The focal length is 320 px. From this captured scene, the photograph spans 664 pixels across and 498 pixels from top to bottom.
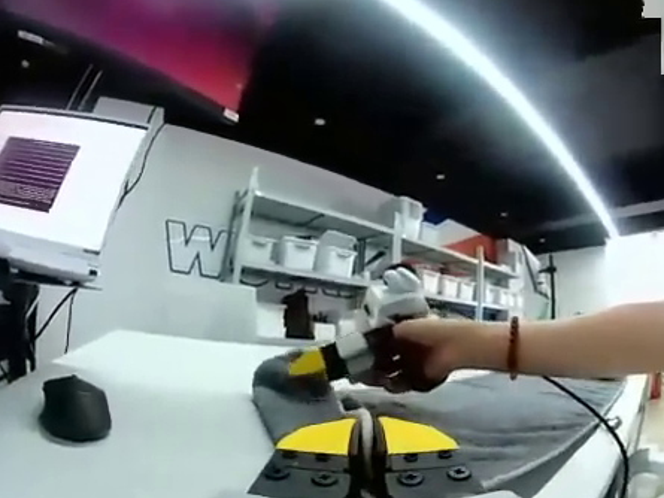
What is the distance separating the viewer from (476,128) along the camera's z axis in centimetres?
261.0

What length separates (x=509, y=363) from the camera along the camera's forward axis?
282 millimetres

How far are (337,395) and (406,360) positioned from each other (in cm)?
12.7

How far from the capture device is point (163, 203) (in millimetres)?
2514

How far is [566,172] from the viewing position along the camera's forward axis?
2.859 m

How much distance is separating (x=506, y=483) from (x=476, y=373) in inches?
24.37

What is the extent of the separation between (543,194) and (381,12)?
3.109 metres

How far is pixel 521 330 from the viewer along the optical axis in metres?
0.287

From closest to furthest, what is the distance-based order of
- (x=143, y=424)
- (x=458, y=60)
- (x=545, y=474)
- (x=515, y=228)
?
1. (x=545, y=474)
2. (x=143, y=424)
3. (x=458, y=60)
4. (x=515, y=228)

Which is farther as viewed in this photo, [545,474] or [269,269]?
[269,269]

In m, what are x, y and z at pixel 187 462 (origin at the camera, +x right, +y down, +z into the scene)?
(-0.100, 0.135, 0.156)

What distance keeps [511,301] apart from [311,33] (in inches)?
170.37

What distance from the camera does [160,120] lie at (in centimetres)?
252.3

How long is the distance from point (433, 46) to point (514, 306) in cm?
389.1

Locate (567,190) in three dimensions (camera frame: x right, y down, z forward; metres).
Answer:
(2.958, -0.840, 3.156)

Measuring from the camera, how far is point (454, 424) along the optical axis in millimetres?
270

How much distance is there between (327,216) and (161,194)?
153.0 cm

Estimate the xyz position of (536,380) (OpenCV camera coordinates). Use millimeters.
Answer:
(415, 264, 504)

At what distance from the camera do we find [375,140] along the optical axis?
301.7 centimetres

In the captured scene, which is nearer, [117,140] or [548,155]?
[117,140]

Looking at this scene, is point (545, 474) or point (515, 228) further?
point (515, 228)

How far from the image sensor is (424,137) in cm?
288.1

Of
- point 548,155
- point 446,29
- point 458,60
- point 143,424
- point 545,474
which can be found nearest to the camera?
point 545,474
